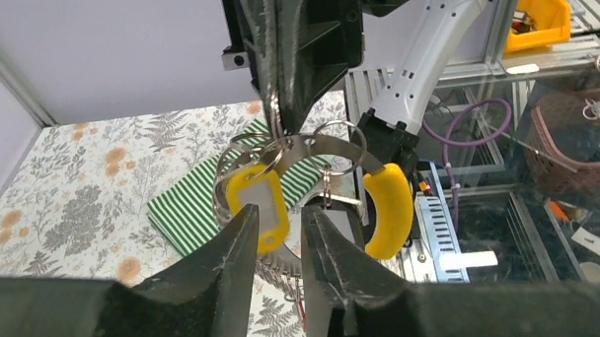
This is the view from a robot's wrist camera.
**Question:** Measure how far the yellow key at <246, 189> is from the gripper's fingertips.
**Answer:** 16 mm

